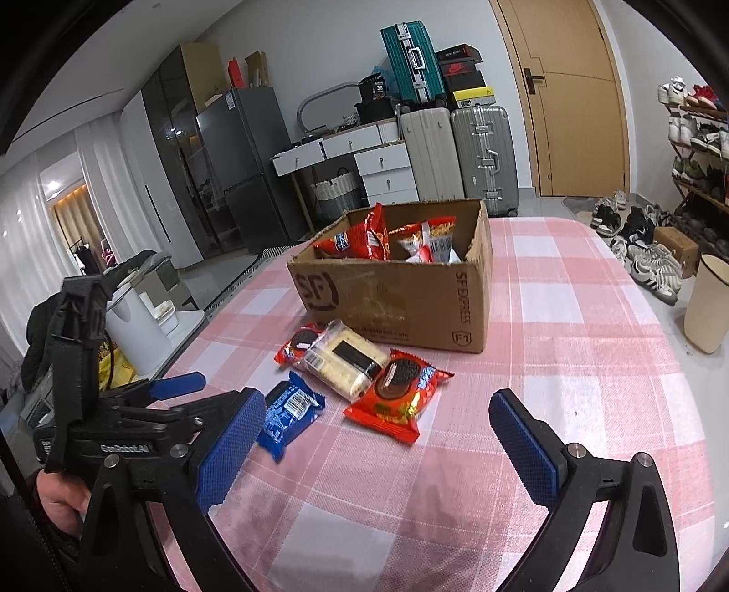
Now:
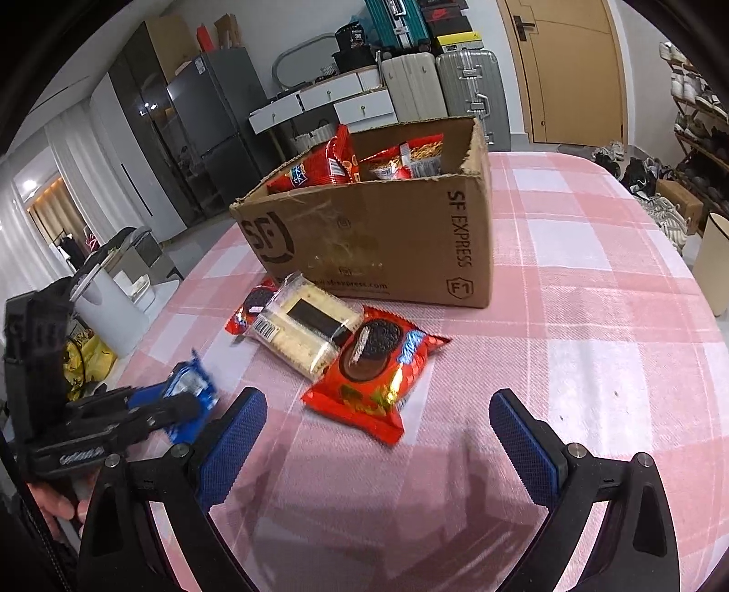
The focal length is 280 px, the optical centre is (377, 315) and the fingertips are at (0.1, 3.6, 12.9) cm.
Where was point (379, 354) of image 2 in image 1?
[403, 381]
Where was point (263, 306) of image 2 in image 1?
[309, 343]
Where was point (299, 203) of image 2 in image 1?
[349, 270]
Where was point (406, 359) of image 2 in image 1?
[422, 386]
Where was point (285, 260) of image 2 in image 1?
[329, 309]
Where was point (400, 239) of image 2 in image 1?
[421, 302]
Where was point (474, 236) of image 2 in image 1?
[472, 303]
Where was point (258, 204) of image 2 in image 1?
[314, 265]
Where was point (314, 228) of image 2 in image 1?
[357, 288]
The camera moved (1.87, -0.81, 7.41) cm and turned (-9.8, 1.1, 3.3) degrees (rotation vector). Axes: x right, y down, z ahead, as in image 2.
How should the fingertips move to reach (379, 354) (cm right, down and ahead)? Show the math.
In image 1: (403, 381)
Lens distortion: too large to triangulate
Depth by eye ≈ 16.7 cm
Right of the camera = (x - centre x) · depth / focal length = (379 - 377) · 16.7 / 280 = 0.1 cm
Down from the camera = (y - centre y) · depth / focal length = (354 - 315) · 16.7 / 280 = 2.3 cm
Offset = (right, down, depth) - fingertips = (0.1, 2.3, 16.7) - (0.1, 3.6, 12.9) = (0.0, -1.3, 3.8) cm
Between the fingers? no
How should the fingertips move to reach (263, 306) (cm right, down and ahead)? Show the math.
In image 1: (309, 343)
Lens distortion: too large to triangulate
Depth by eye ≈ 22.7 cm
Right of the camera ≈ -9.8 cm
Down from the camera ≈ -0.8 cm
Offset = (right, down, depth) - fingertips = (-9.8, -0.8, 22.7) - (0.1, 3.6, 12.9) = (-9.9, -4.4, 9.8) cm
Between the fingers? no
